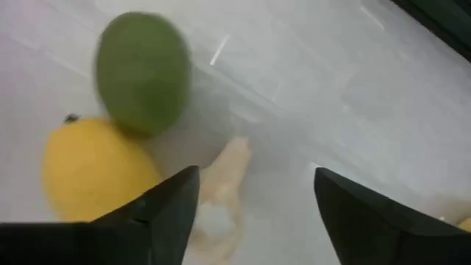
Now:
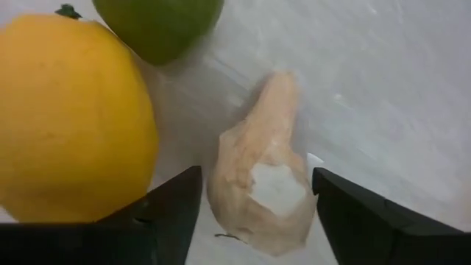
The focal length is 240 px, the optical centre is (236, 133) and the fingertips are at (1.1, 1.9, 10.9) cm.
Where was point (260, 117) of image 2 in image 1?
[214, 170]
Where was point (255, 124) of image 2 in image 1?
[211, 174]
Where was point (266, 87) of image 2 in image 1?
[223, 150]
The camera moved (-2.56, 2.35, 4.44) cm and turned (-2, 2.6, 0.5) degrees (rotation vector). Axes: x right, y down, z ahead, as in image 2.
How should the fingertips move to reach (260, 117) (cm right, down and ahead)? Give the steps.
In image 1: (214, 170)
Lens distortion: small
Corrected for the turn = (214, 170) rotated by (2, -2.6, -0.5) degrees = (203, 162)
Shift in x = 203 - 260 = -57 px
Pixels from centre = 203 - 236 = -33 px
Depth = (focal length · move right - pixels from centre · move ahead) / shift = (240 · (-2.56) - (-33) · 4.44) / (-57) = (-614.4 - (-146.52)) / (-57) = -467.88 / (-57) = 8.2 cm
Right of the camera = (x - centre x) · depth / focal length = (260 - 236) · 8.2 / 240 = 0.8 cm
Down from the camera = (y - centre y) · depth / focal length = (117 - 133) · 8.2 / 240 = -0.5 cm
From the fingertips = (right, down, depth) - fingertips = (0.8, -0.5, 8.2) - (1.1, 1.9, 10.9) = (-0.3, -2.4, -2.7) cm
Is that point where the fingertips would close? no
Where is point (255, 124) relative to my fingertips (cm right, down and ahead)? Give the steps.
In image 1: (211, 174)
Lens distortion: small
Corrected for the turn = (211, 174) rotated by (2, -2.6, -0.5) degrees = (200, 166)
Shift in x = 200 - 255 = -55 px
Pixels from centre = 200 - 236 = -36 px
Depth = (focal length · move right - pixels from centre · move ahead) / shift = (240 · (-2.56) - (-36) · 4.44) / (-55) = (-614.4 - (-159.84)) / (-55) = -454.56 / (-55) = 8.3 cm
Right of the camera = (x - centre x) · depth / focal length = (255 - 236) · 8.3 / 240 = 0.7 cm
Down from the camera = (y - centre y) · depth / focal length = (124 - 133) · 8.3 / 240 = -0.3 cm
From the fingertips = (right, down, depth) - fingertips = (0.7, -0.3, 8.3) - (1.1, 1.9, 10.9) = (-0.4, -2.2, -2.6) cm
Is that point where the fingertips would close? no
